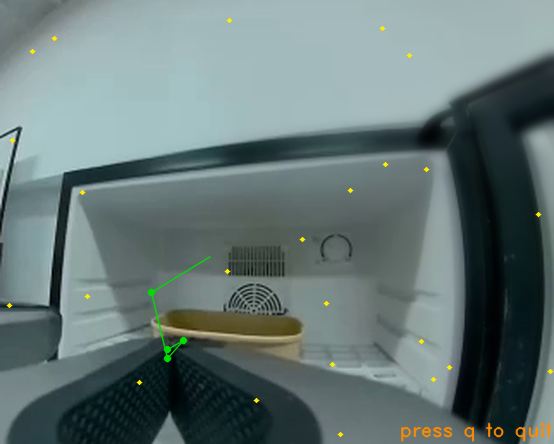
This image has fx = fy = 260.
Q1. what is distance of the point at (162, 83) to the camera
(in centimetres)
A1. around 82.5 centimetres

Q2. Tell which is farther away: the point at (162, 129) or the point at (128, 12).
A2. the point at (128, 12)

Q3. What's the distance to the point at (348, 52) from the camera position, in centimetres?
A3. around 75.9 centimetres

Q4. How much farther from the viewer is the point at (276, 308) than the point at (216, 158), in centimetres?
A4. around 17.5 centimetres

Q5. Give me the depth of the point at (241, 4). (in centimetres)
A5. around 84.9 centimetres

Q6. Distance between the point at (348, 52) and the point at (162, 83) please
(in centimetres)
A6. around 64.9 centimetres

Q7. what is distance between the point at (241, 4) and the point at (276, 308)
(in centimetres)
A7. around 108.0 centimetres

